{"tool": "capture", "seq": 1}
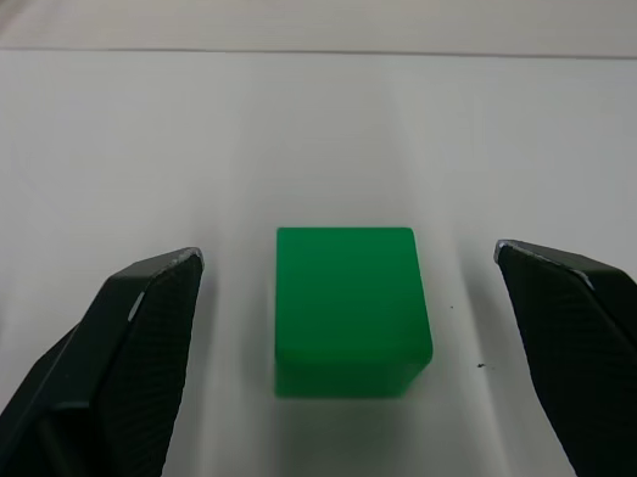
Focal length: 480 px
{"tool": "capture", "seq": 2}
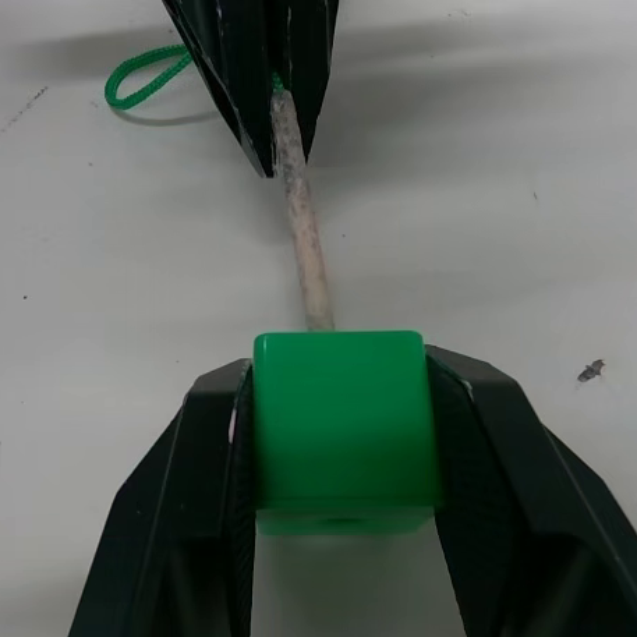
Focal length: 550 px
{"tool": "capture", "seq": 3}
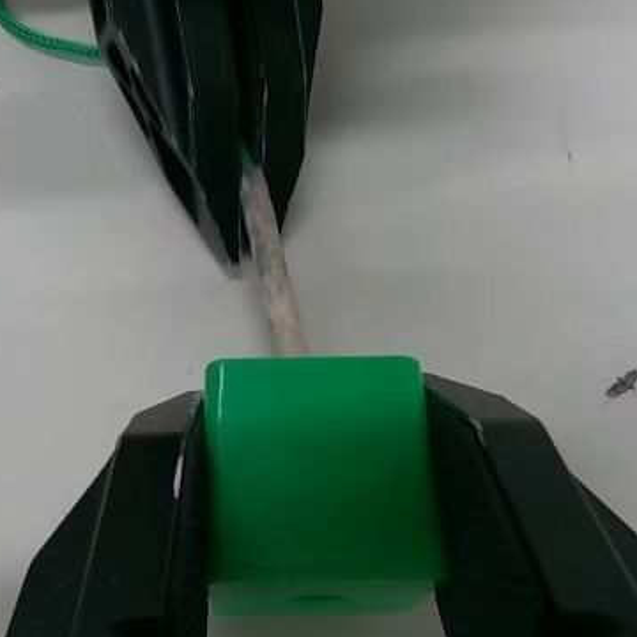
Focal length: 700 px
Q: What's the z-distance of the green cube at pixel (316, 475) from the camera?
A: 3.1 inches
